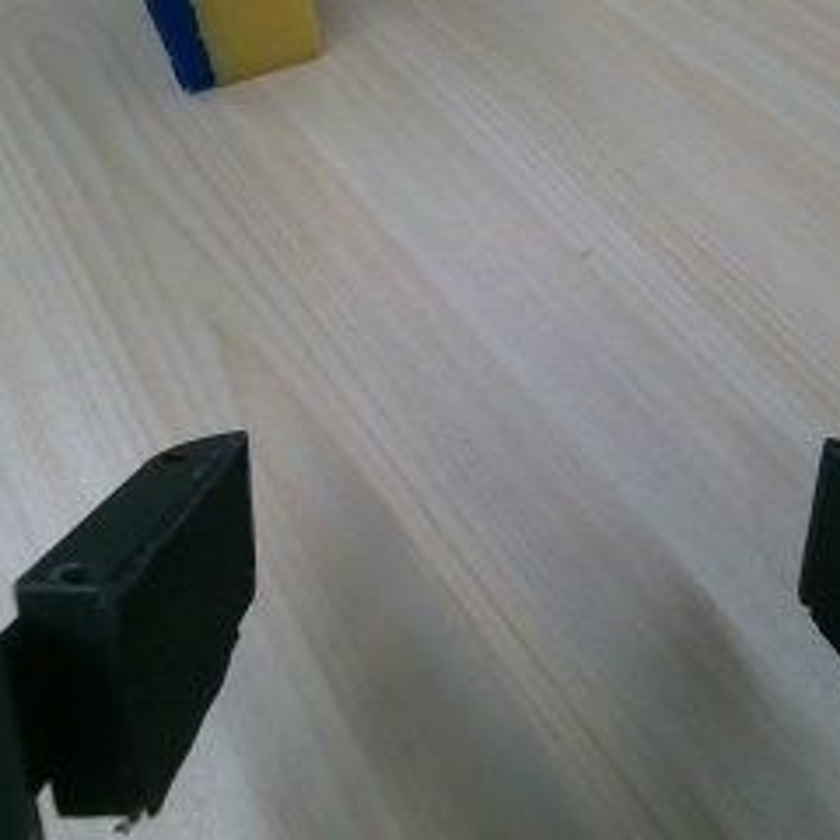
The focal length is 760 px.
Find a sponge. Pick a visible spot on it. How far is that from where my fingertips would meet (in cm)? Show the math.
Where the fingertips would meet: pixel (514, 463), depth ≈ 11.2 cm
Sponge: pixel (236, 40), depth ≈ 17.1 cm
Forward = object depth - fingertip depth = 17.1 - 11.2 = 5.9 cm
Right of the fingertips ≈ -5.8 cm
Down from the fingertips ≈ -9.2 cm
Straight-line distance = √(forward² + right² + down²) = √(5.9² + (-5.8)² + (-9.2)²) = 12.4 cm
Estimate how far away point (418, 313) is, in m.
0.15
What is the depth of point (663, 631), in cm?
12.3
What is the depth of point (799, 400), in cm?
13.9
